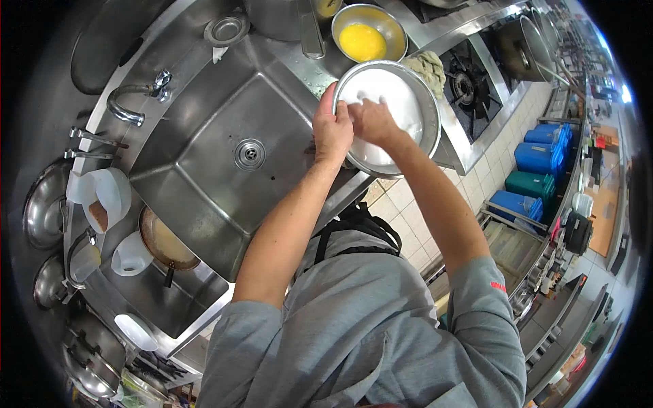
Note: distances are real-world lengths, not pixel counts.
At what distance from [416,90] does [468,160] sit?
36.4 centimetres

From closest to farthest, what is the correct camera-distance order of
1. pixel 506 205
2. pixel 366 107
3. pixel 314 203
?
pixel 314 203, pixel 366 107, pixel 506 205

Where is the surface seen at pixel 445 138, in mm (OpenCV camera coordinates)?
(380, -211, 582)

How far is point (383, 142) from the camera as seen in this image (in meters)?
0.358

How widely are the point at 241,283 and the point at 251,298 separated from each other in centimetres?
2.6

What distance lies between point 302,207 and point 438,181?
0.216 meters

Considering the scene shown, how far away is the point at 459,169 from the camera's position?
62.0 centimetres

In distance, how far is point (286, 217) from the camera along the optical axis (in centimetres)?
29.7

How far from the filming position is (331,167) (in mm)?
340

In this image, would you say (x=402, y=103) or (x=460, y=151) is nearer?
(x=402, y=103)

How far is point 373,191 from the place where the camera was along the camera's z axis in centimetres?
150.5

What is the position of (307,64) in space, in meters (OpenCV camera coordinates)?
(-0.048, -0.317, 0.401)

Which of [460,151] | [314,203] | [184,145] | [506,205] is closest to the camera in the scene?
[314,203]

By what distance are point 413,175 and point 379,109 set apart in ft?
0.499

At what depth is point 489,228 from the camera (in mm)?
1607

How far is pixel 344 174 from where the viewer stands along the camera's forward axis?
23.81 inches

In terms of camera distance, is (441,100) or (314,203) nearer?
(314,203)

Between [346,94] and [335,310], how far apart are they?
0.381m

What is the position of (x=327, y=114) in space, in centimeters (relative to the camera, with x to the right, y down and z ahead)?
(-0.2, -15.2, 34.0)

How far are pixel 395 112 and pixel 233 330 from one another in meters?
0.491

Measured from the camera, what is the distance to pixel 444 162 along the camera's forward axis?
669 mm

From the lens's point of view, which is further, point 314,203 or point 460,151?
point 460,151

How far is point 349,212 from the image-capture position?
134.1cm
